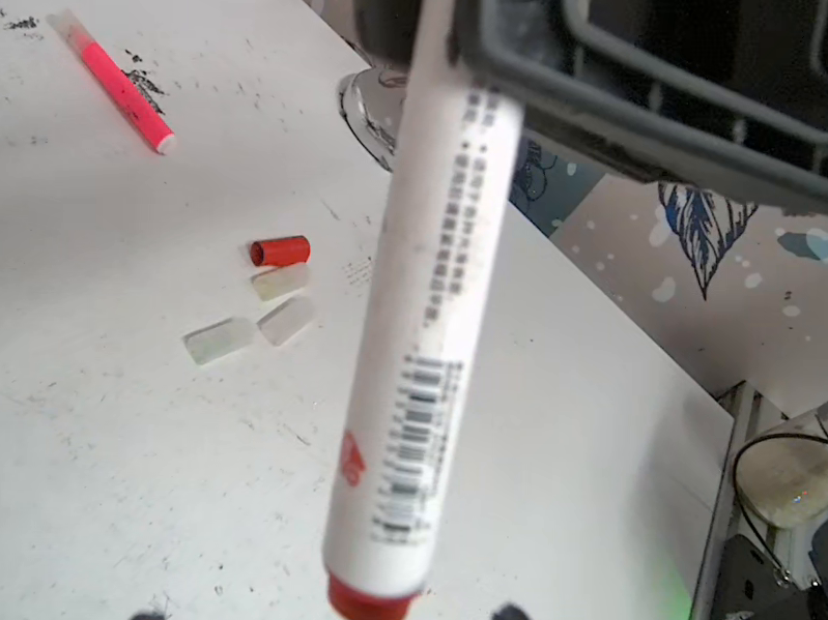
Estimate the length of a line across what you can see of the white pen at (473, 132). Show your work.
Actual span: about 1.5 cm
Endpoints: (402, 118), (520, 141)
Span in pixels = sqrt((520 - 402)^2 + (141 - 118)^2) = 120 px
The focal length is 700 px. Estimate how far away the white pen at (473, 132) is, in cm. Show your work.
Distance from the camera = focal length * actual span / span in pixels = 700 * 1.5 / 120 = 8.8 cm
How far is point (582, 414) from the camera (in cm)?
51.0
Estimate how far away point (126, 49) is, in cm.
53.5
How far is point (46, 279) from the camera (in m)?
0.365
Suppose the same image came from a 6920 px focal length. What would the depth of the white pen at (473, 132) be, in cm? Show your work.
Distance from the camera = focal length * actual span / span in pixels = 6920 * 1.5 / 120 = 86.5 cm
